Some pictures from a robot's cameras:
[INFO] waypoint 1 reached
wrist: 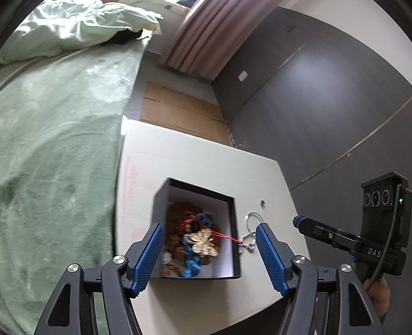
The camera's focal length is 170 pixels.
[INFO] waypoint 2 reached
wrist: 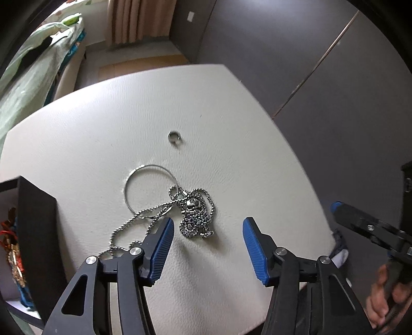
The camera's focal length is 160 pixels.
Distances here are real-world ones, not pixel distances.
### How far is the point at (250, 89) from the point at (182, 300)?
About 74.4 cm, straight-line.

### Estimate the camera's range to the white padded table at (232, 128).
Roughly 18.0 cm.

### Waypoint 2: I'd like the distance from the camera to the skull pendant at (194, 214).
Estimated at 13.2 cm.

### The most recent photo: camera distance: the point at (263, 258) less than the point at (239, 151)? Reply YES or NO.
YES

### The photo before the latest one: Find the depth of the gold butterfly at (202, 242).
Roughly 19.5 cm.

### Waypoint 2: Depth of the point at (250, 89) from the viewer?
Roughly 60.8 cm.

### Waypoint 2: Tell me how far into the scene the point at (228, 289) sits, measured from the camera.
The point at (228, 289) sits about 11.3 cm away.

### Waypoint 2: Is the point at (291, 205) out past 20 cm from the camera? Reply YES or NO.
NO

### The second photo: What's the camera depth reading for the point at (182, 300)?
Its depth is about 10.1 cm.

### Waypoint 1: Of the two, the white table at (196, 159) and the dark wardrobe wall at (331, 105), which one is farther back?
It would be the dark wardrobe wall.

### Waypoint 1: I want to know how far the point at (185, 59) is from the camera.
About 132.0 cm from the camera.

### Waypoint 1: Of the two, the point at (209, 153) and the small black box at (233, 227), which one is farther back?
The point at (209, 153) is farther.

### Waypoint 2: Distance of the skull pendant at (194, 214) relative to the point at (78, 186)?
It's about 11.4 cm.

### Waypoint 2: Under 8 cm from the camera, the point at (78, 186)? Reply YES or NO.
NO

